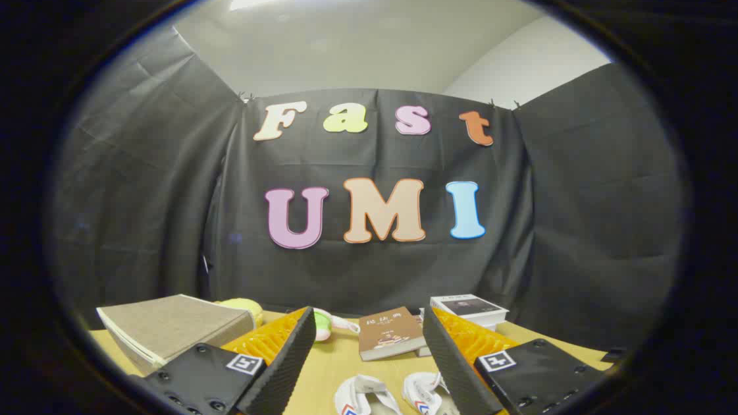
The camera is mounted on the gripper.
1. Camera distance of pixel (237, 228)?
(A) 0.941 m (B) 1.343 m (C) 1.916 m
(A)
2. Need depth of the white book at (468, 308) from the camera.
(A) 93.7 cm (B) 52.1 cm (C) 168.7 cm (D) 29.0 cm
(B)
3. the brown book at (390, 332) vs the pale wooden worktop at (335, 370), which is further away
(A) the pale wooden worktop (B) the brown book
(B)
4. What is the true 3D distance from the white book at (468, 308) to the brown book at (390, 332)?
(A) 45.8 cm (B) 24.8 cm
(B)
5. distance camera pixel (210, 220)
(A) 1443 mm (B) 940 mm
(B)
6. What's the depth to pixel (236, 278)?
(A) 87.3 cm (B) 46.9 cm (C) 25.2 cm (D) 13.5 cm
(A)
